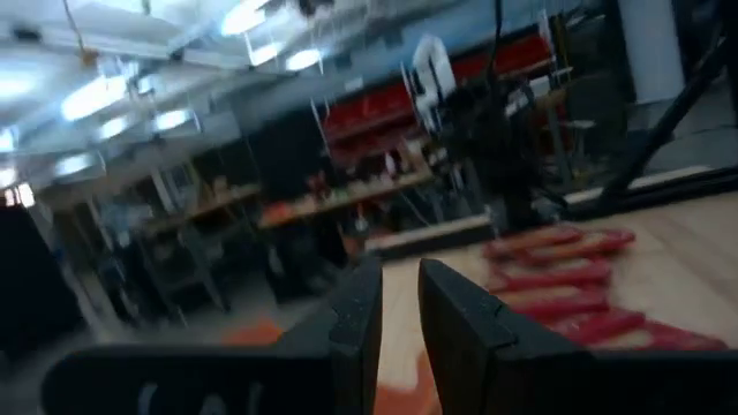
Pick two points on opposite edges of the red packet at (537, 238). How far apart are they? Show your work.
Physical span ≈ 15.9 cm
Edges: (484, 251), (579, 229)
Span in the image = √((579 - 484)² + (251 - 229)²) = 98 px
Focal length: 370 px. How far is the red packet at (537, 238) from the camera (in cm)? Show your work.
Distance from the camera = focal length × physical span / span in the image = 370 × 15.9 / 98 = 60.0 cm
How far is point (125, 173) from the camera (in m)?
4.648
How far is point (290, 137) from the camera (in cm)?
460.3
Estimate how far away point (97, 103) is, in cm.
445.7
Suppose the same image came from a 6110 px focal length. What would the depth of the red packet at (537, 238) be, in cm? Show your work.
Distance from the camera = focal length × physical span / span in the image = 6110 × 15.9 / 98 = 991.3 cm
